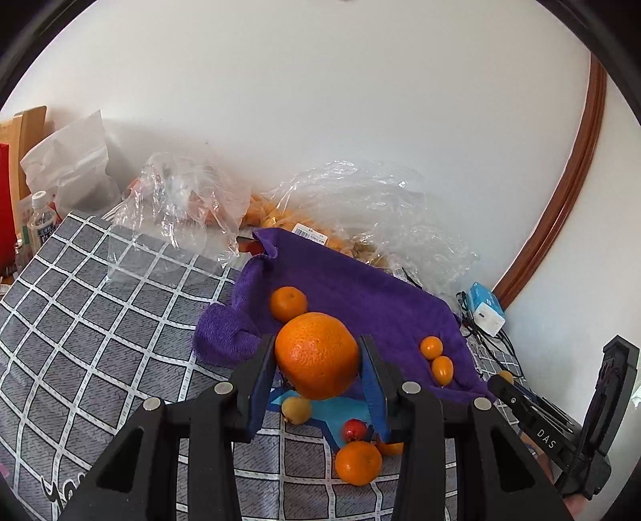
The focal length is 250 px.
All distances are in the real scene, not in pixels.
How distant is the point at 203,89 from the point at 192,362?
1.493 ft

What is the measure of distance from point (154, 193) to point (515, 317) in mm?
907

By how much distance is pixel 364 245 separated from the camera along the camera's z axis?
44.7 cm

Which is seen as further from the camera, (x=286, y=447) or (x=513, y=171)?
(x=513, y=171)

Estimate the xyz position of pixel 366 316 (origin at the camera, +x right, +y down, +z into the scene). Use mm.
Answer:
(69, 52, 334)

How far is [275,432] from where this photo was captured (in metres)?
0.167

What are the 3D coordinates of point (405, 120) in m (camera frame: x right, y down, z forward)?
(0.170, -0.303, 0.378)

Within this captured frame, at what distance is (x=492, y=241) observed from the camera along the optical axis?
1.782ft

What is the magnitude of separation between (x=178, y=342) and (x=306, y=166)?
372mm

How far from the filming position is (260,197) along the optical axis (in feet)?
1.326

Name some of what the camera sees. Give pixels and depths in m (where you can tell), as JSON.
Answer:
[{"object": "grey checked cloth", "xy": [100, 329]}, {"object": "yellow fruit", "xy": [297, 409], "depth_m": 0.178}, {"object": "red fruit", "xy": [353, 429], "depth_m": 0.181}]

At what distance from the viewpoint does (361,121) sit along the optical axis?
1.253ft

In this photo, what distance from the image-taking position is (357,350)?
106 mm

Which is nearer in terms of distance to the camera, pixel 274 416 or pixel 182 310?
pixel 274 416

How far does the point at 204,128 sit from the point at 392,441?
20.02 inches

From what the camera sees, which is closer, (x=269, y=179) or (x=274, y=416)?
(x=274, y=416)

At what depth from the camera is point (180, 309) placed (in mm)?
218

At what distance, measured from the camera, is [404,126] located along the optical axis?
0.386 metres
